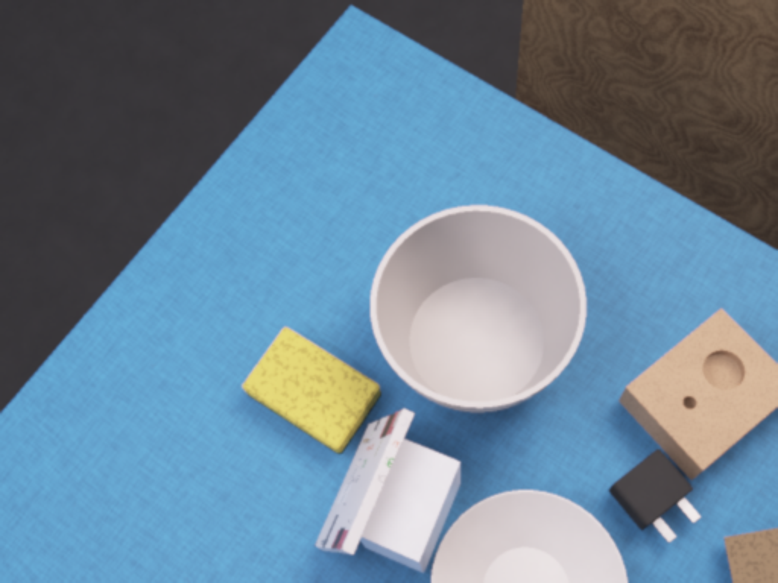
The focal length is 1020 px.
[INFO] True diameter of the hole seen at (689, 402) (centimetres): 1.0 centimeters
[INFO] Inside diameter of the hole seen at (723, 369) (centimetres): 2.9 centimeters
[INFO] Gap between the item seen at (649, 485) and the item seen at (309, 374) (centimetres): 17.7 centimeters
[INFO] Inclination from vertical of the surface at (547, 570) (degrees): 90°
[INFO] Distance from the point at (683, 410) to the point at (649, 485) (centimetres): 5.6 centimeters
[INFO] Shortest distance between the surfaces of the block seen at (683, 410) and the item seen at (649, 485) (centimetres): 0.8 centimeters
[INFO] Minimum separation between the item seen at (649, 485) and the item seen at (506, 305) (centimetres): 8.1 centimeters
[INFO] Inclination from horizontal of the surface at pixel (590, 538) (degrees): 42°
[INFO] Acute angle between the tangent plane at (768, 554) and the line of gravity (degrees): 51°
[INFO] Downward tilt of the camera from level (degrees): 69°
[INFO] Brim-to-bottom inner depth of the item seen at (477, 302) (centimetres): 8.1 centimeters
